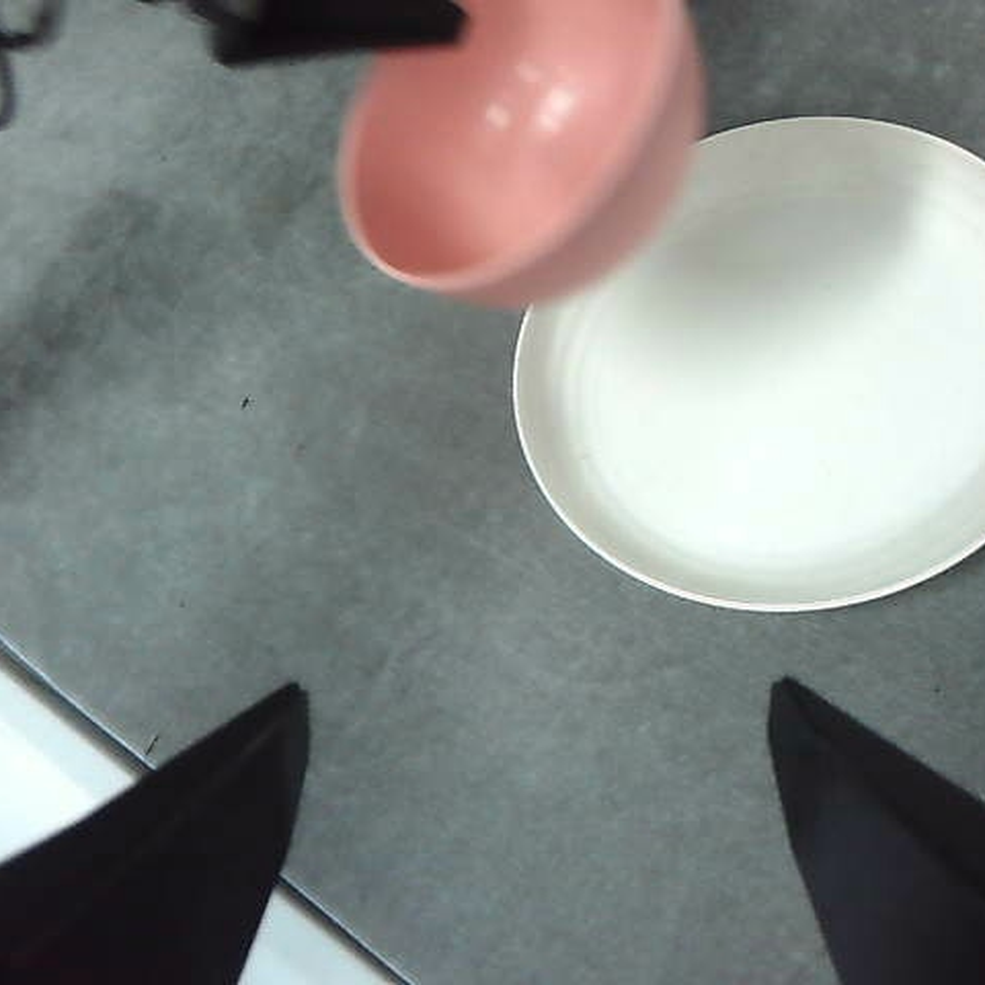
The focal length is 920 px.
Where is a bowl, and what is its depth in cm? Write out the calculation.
Pixel: (516, 154)
Edges: (341, 152), (688, 152)
Size in pixels = 688 - 341 = 347 px
Real size ~ 12.0 cm
Depth = focal length * real size / size in pixels = 920 * 12.0 / 347 = 31.8 cm
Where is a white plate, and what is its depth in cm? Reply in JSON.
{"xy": [821, 388], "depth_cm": 34.9}
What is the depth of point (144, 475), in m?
0.44
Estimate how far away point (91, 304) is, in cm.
49.7
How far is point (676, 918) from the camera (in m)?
0.30
